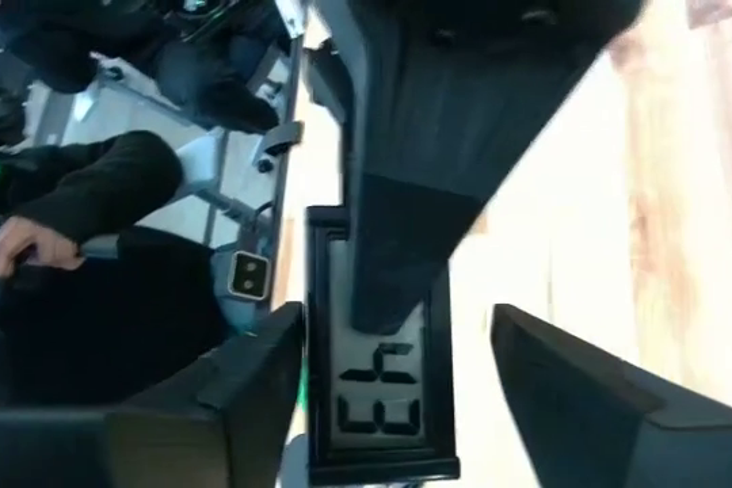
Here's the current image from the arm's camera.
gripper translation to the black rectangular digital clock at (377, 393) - 0.6 cm to the left, 1.0 cm down, 1.5 cm back
